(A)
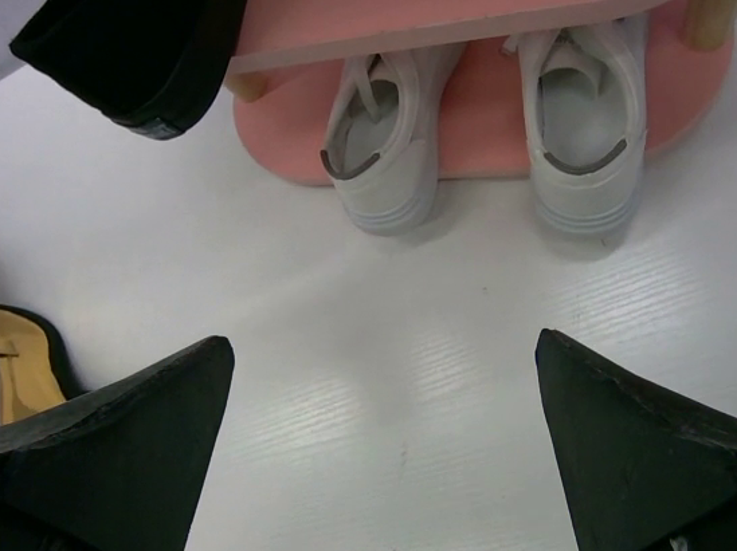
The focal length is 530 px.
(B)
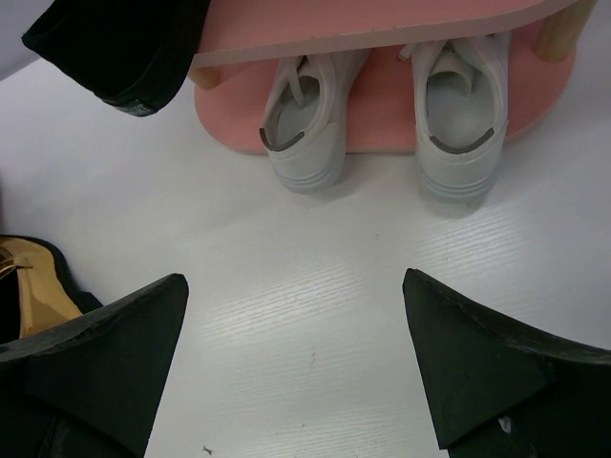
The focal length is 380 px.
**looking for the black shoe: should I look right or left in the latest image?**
left

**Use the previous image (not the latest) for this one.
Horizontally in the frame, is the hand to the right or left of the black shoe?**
right

